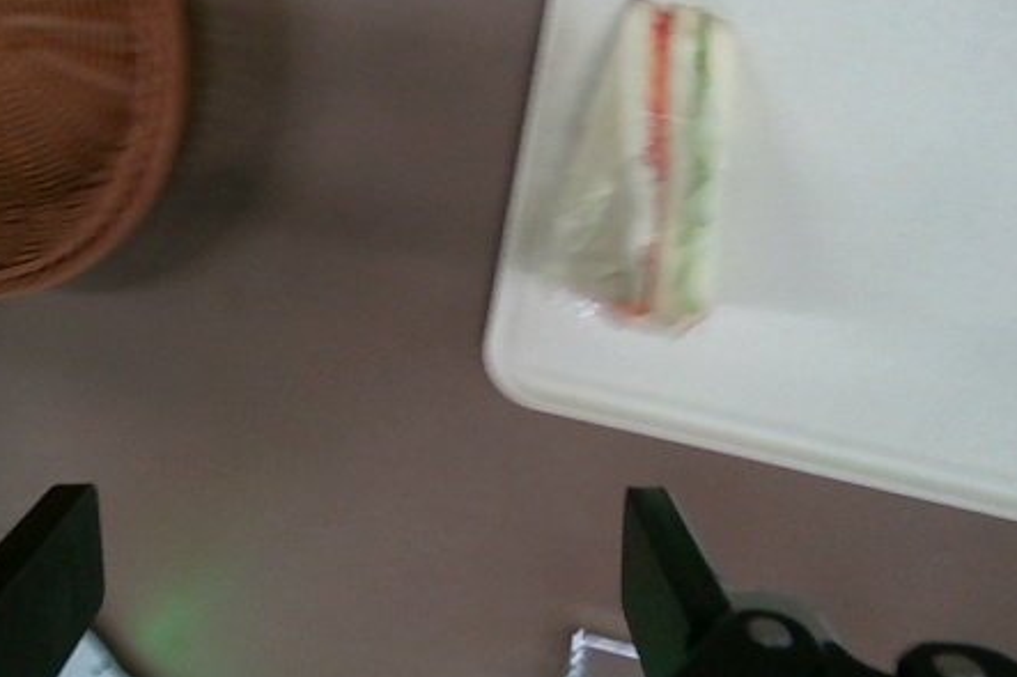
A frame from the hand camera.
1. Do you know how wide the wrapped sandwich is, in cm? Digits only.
7
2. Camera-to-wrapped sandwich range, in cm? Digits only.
44
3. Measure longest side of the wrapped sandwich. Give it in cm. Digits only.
16
